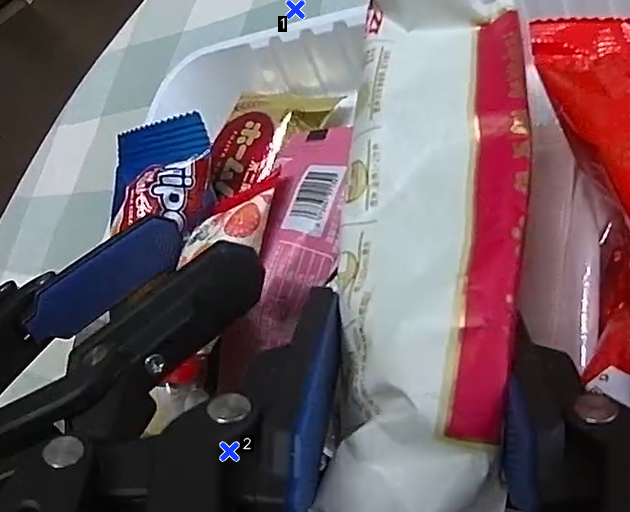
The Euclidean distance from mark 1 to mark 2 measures 21.8 centimeters.
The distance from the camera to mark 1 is 24.2 centimeters.
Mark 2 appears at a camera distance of 7.5 centimeters.
